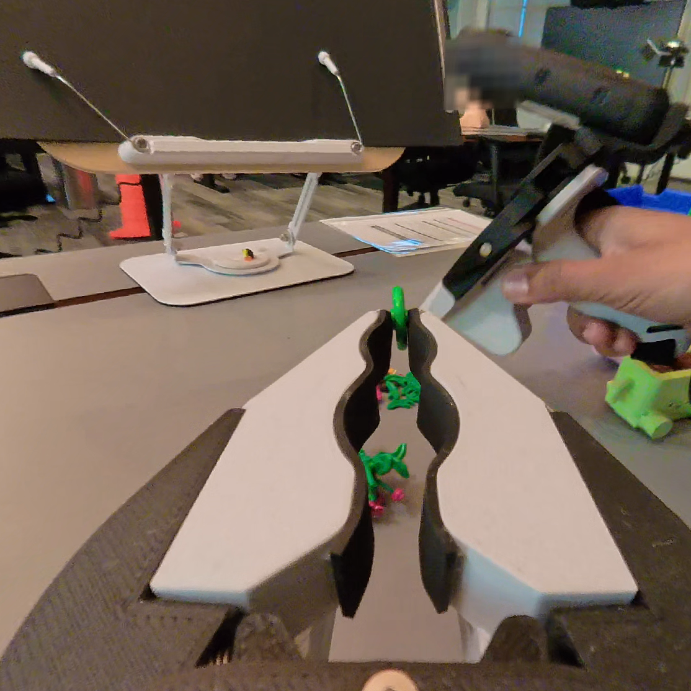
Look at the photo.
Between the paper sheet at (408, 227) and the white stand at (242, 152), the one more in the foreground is the white stand.
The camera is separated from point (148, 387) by 365 millimeters.
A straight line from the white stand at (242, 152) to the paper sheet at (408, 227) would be 406 millimeters long.
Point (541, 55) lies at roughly 239 millimeters from the camera.
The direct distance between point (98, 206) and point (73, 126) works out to 3786 millimeters.
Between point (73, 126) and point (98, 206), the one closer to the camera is point (73, 126).
